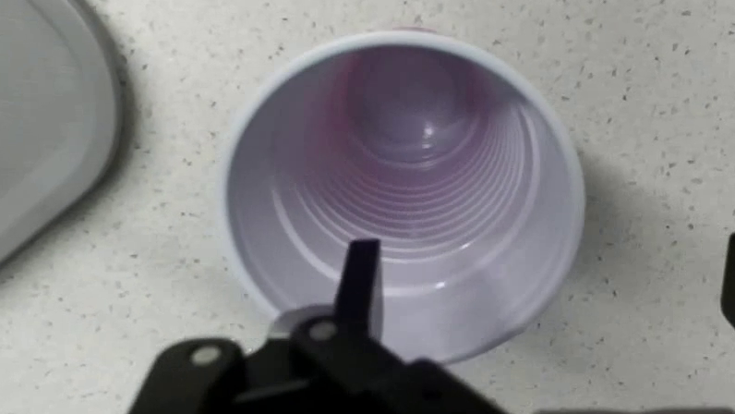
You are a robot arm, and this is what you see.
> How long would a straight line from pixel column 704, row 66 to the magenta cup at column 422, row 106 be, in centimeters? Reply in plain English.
approx 11.5 centimetres
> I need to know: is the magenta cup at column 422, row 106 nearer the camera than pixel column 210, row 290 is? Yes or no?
yes
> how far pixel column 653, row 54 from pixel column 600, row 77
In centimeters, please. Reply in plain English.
approx 2.2 centimetres
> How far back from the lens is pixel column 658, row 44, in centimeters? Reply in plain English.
25.8 centimetres from the camera.
